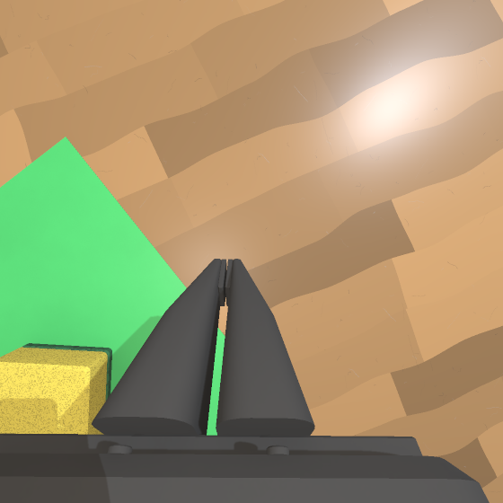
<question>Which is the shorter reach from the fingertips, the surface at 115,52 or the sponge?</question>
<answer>sponge</answer>
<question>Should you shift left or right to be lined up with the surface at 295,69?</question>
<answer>right</answer>
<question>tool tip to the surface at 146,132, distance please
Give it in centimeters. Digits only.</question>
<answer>14</answer>
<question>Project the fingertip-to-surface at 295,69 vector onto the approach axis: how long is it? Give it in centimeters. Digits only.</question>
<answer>14</answer>
